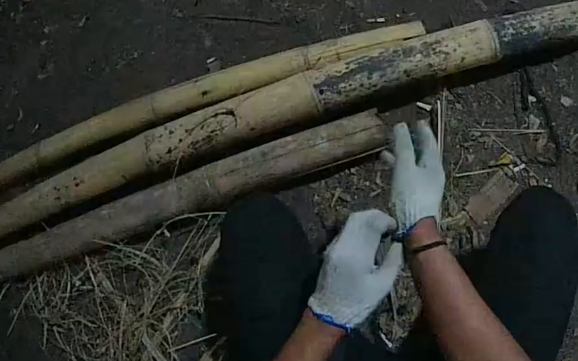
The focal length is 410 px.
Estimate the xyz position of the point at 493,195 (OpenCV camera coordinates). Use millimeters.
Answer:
(417, 36, 753)

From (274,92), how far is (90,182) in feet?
1.611

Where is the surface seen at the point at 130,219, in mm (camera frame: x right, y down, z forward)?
(-368, 90, 872)

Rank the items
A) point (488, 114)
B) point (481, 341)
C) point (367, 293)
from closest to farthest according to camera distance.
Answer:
point (481, 341) → point (367, 293) → point (488, 114)

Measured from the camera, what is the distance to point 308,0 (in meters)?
0.921

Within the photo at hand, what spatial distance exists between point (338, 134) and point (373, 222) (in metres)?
0.338

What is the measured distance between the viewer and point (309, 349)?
1.491 ft

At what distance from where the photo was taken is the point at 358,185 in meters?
0.847

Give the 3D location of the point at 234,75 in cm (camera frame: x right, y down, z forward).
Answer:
(-12.3, -22.1, 85.1)

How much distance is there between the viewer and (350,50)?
79.6cm

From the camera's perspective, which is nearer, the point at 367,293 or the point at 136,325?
the point at 367,293

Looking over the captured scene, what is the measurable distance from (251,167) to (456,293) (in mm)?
508

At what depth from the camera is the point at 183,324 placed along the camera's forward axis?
0.868 meters

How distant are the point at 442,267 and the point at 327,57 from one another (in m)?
0.526

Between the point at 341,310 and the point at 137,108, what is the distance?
64.3cm

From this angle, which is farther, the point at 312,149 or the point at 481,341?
the point at 312,149

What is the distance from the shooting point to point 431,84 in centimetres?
76.5

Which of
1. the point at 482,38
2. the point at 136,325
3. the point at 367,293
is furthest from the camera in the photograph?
the point at 136,325

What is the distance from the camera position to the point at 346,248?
45.1cm

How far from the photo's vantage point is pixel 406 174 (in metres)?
0.482

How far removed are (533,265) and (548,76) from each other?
0.469 metres

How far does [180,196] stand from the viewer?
844mm

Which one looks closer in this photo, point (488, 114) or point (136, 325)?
point (488, 114)
